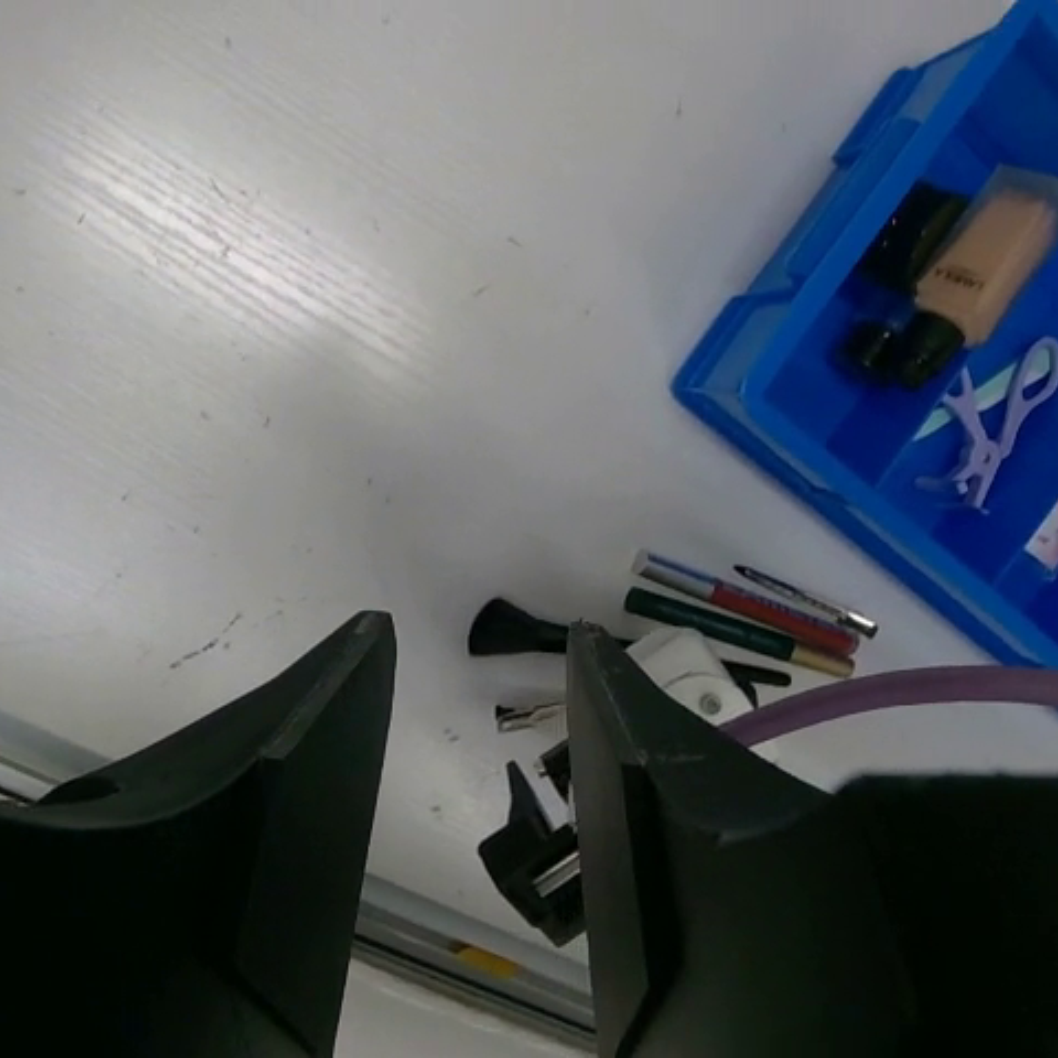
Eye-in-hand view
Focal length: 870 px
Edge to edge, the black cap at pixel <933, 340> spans 3.0 cm.
